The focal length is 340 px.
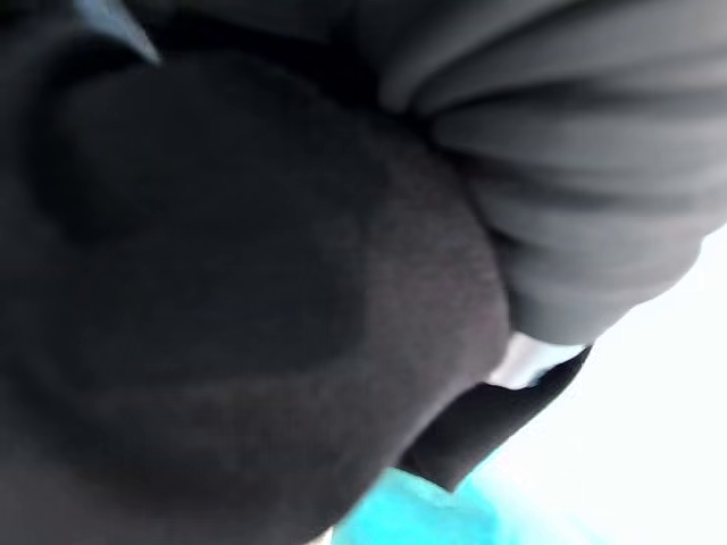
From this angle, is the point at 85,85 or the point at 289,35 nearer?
the point at 85,85

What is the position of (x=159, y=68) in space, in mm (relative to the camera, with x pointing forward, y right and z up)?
(65, -40, 40)

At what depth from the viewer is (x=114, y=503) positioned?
0.066 m

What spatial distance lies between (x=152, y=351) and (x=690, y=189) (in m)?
0.106

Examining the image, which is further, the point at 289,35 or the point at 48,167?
the point at 289,35

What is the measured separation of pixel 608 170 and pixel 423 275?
4.3 centimetres

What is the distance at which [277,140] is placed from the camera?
71 millimetres

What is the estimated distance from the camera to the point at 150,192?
0.060 meters

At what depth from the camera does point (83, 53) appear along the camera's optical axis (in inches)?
2.42

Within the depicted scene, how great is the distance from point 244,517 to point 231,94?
8.5 centimetres

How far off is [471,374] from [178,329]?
0.218 ft

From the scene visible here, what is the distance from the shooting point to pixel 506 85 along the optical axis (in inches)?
2.95

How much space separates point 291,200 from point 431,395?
0.051m

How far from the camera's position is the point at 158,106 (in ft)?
0.207

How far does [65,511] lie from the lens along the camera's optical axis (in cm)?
6.2

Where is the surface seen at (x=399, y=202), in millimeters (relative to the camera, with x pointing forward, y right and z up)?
(82, 6, 19)

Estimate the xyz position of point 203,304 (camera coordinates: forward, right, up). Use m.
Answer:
(0.067, -0.033, -0.004)

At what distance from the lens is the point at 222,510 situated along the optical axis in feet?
0.240

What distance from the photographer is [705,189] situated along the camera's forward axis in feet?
0.207

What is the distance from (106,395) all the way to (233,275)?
3.6 cm
